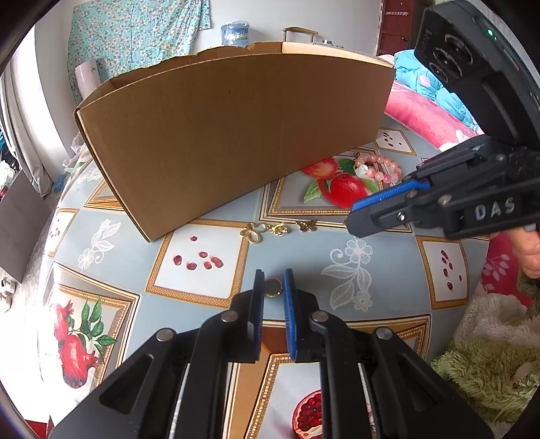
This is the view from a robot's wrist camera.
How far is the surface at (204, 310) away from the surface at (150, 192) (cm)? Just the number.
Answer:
8
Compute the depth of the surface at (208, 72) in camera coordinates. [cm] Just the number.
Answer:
8
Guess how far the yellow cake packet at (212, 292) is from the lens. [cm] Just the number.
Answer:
yellow cake packet not visible
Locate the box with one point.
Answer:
(233, 135)
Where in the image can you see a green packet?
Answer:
not found
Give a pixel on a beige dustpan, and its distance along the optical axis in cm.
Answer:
not found
